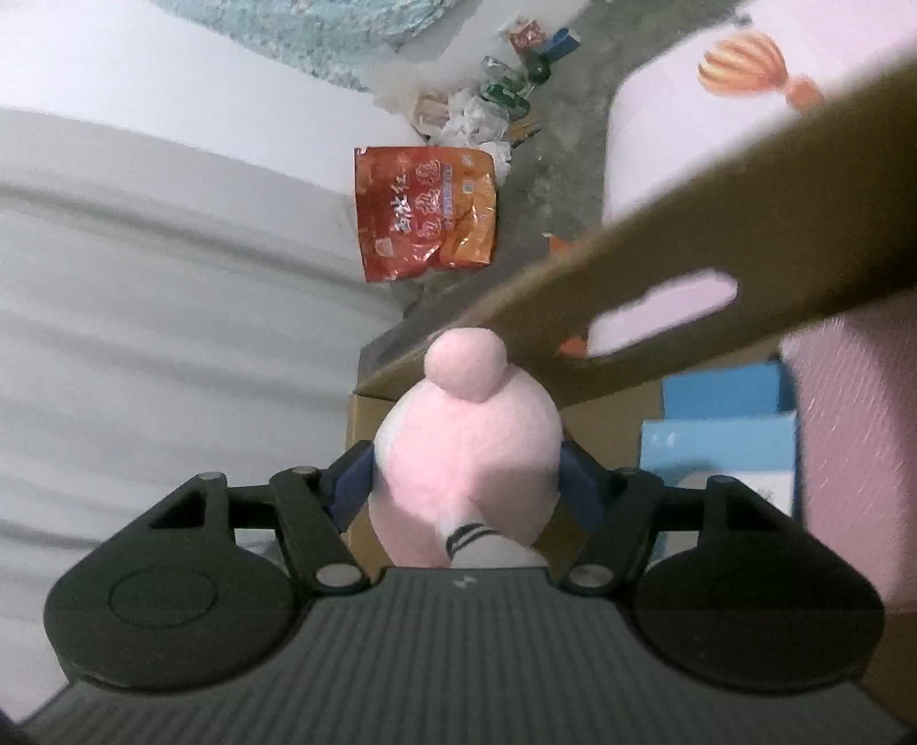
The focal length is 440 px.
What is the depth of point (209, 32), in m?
1.009
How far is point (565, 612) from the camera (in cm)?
5.0
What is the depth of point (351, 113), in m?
1.367
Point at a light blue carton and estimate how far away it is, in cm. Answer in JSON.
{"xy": [721, 446], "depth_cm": 16.2}
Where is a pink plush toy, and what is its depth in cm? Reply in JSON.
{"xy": [467, 453], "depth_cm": 12.1}
